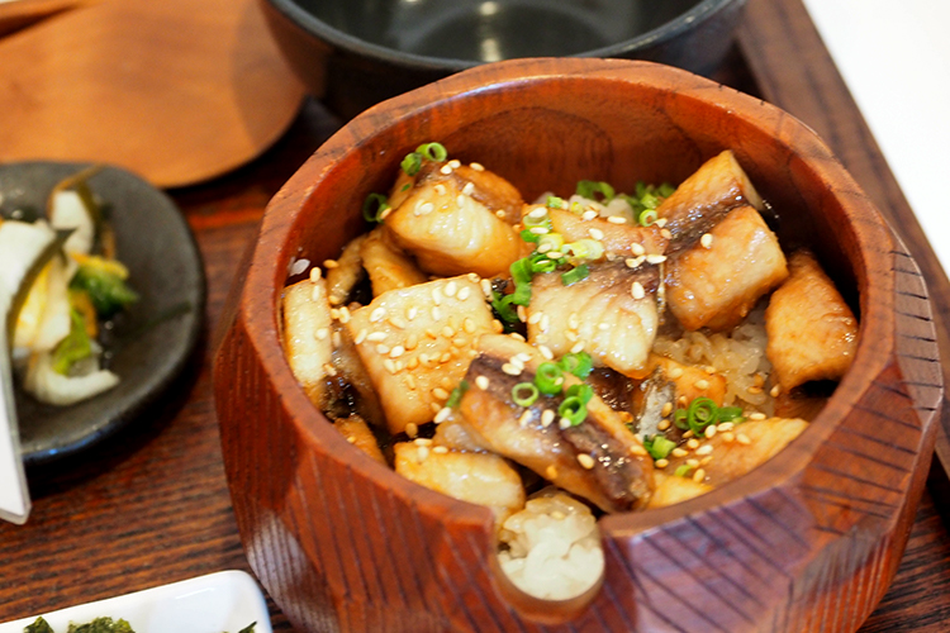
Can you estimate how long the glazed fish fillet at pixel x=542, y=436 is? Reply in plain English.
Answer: About 0.05m.
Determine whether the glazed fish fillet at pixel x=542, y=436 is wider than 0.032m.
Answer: No.
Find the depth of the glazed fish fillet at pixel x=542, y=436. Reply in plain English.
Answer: I'd say 0.27m.
